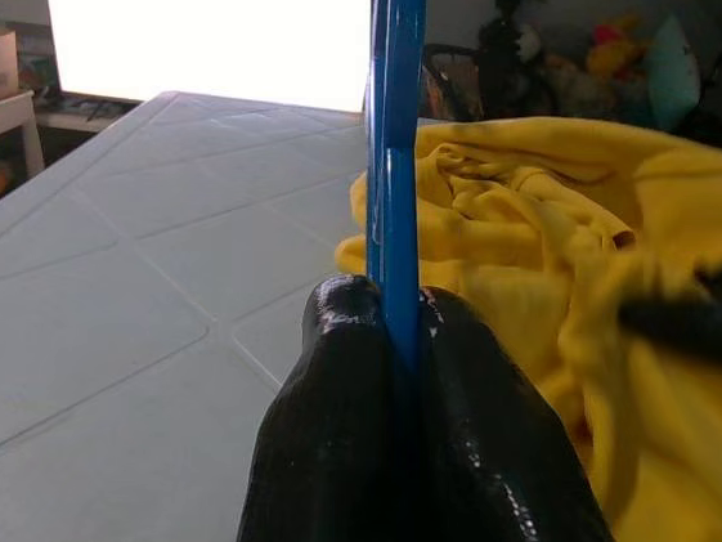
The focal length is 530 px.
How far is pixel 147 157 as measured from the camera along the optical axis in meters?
0.47

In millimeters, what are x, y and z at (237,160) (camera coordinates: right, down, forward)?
(-116, -104, 494)

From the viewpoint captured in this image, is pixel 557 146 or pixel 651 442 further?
pixel 557 146

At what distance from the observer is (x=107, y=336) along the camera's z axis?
0.25 metres

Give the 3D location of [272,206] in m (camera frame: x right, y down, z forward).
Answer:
(-0.069, -0.050, 0.408)

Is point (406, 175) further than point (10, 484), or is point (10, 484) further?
point (10, 484)

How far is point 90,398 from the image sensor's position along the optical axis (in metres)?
0.21

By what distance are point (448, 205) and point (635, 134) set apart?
4.08 inches

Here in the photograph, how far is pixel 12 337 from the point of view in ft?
0.78

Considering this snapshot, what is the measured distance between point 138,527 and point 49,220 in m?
0.24

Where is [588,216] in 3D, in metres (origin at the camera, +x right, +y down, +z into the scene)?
(0.111, -0.027, 0.257)

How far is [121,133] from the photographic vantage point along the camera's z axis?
0.52 m

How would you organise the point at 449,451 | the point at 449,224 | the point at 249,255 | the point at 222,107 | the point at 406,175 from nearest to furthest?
the point at 449,451, the point at 406,175, the point at 449,224, the point at 249,255, the point at 222,107

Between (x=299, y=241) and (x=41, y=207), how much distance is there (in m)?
0.17

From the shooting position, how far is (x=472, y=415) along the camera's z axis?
0.203ft

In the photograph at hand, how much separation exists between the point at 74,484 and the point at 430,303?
160mm

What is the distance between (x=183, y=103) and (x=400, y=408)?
2.217 ft

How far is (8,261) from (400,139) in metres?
0.28

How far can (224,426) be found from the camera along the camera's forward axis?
0.21 meters

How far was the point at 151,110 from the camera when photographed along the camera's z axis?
62.0 centimetres

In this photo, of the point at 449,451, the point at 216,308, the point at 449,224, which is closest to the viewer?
the point at 449,451

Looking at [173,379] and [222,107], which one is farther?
[222,107]

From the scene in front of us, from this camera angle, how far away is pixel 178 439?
202 mm
